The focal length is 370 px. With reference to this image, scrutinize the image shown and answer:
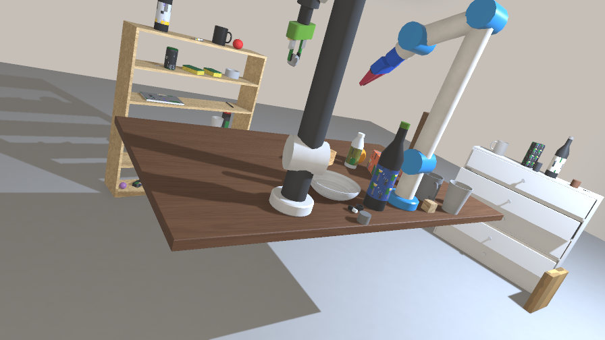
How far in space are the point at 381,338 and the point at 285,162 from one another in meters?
1.229

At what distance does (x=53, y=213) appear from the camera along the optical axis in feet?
6.438

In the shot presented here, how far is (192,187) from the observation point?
1012mm

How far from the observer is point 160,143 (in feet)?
4.068

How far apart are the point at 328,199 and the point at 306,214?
0.187 meters

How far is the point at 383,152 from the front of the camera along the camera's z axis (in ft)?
3.926

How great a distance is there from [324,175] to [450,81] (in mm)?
514

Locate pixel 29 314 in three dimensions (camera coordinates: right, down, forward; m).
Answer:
(-1.013, 0.537, 1.379)

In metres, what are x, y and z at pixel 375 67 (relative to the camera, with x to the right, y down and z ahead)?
(0.265, -0.373, 1.346)

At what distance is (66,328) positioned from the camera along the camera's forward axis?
1.369 meters

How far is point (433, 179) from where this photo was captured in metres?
1.435

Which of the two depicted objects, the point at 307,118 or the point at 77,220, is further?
the point at 77,220

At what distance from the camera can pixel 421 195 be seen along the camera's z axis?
1470 millimetres

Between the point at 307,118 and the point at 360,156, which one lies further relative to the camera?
the point at 360,156

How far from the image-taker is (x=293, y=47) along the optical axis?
50.67 inches

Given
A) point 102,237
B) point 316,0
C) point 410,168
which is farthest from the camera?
point 102,237

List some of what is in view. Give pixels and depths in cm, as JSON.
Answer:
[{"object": "bowl", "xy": [336, 185], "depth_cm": 131.2}, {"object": "cylinder", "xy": [364, 217], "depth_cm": 110.3}, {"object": "block", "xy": [429, 206], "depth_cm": 135.8}, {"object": "bottle", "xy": [355, 151], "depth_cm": 157.1}]

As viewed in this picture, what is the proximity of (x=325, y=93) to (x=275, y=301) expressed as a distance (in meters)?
1.234
